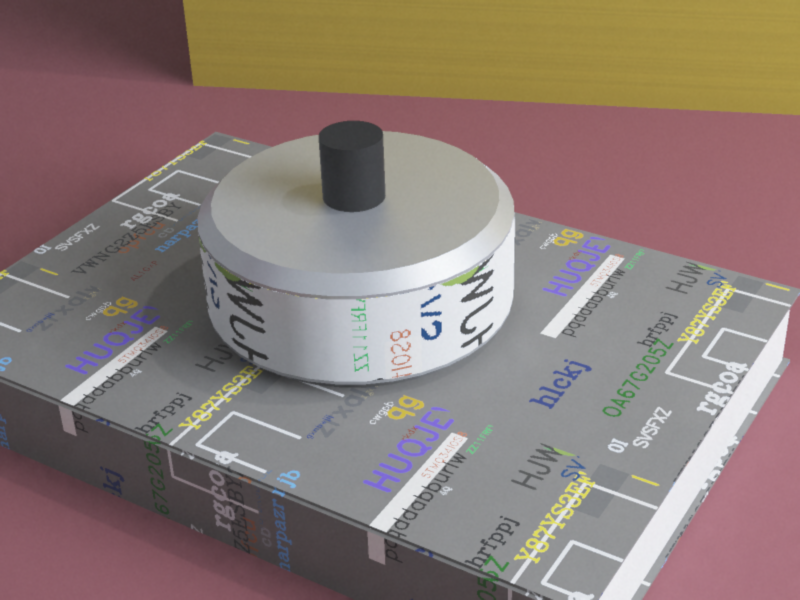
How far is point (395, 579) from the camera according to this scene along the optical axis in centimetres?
31.7

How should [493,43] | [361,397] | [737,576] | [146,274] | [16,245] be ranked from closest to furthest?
[737,576] → [361,397] → [146,274] → [16,245] → [493,43]

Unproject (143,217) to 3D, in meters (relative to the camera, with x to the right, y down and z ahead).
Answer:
(-0.080, -0.026, 0.433)

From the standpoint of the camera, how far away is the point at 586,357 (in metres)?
0.364

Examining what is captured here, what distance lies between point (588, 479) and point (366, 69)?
0.274m

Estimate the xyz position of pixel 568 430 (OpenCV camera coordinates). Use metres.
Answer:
(0.041, 0.032, 0.340)

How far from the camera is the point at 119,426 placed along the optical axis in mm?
347

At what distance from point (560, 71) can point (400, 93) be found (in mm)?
65

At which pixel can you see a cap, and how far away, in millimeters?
[352,166], 354 millimeters

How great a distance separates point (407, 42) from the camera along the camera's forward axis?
54.6 cm

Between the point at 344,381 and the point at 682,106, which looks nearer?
the point at 344,381

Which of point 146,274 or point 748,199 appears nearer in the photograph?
point 146,274

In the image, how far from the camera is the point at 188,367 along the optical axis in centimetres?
36.6

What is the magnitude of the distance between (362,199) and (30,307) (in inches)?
4.12

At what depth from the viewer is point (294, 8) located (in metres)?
0.546

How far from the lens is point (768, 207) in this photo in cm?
47.7

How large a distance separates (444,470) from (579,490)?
1.27 inches

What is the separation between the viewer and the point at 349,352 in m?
0.345
